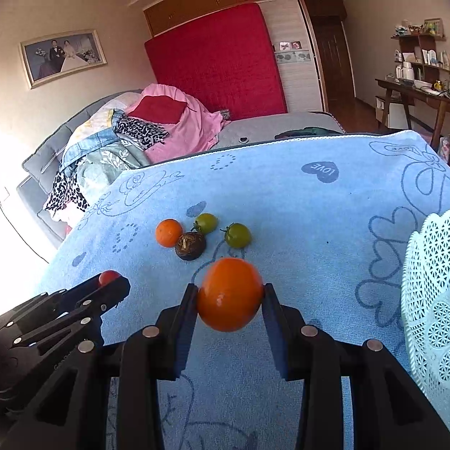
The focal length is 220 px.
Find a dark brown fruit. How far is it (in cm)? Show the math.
Position in the image: (191, 245)
Edge pixels: (179, 257), (202, 234)
Size in the image = sqrt((202 - 179)^2 + (257 - 234)^2) = 33 px
Actual size: about 4.0 cm
Depth = focal length * actual size / size in the image = 220 * 4.0 / 33 = 26.7 cm
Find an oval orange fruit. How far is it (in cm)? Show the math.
Position in the image: (167, 232)
Edge pixels: (160, 244), (175, 220)
Size in the image = sqrt((175 - 160)^2 + (244 - 220)^2) = 28 px
Actual size: about 3.9 cm
Depth = focal length * actual size / size in the image = 220 * 3.9 / 28 = 30.6 cm
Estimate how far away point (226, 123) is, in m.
2.135
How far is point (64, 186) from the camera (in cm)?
124.0
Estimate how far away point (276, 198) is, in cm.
31.6
